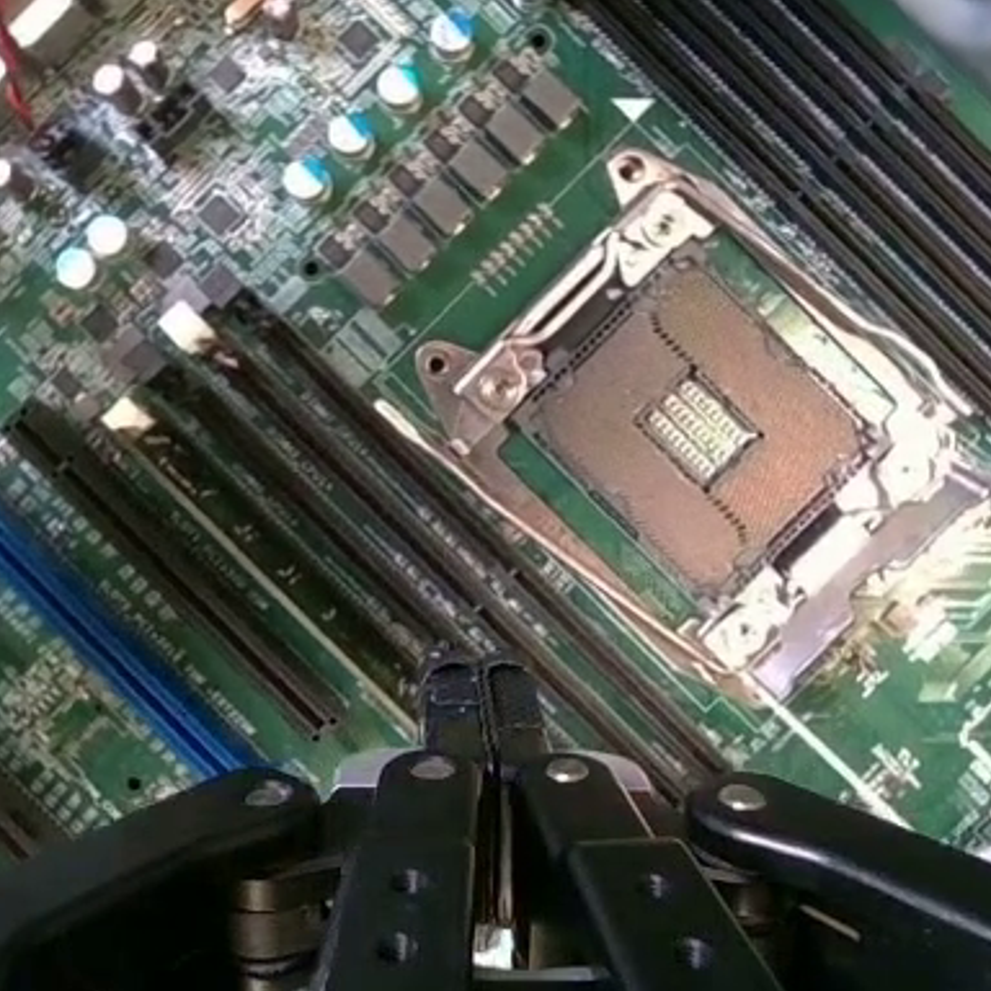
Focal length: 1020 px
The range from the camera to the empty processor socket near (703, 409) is 8.1 in.
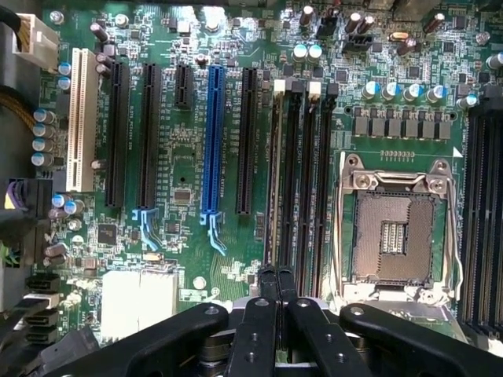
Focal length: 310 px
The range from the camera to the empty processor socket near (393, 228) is 7.6 in.
